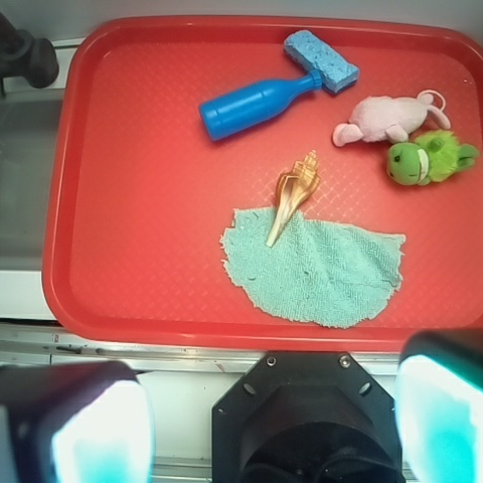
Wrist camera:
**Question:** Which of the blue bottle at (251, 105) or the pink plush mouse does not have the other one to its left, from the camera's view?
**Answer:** The blue bottle

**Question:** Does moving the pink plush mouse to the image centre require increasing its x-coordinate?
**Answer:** No

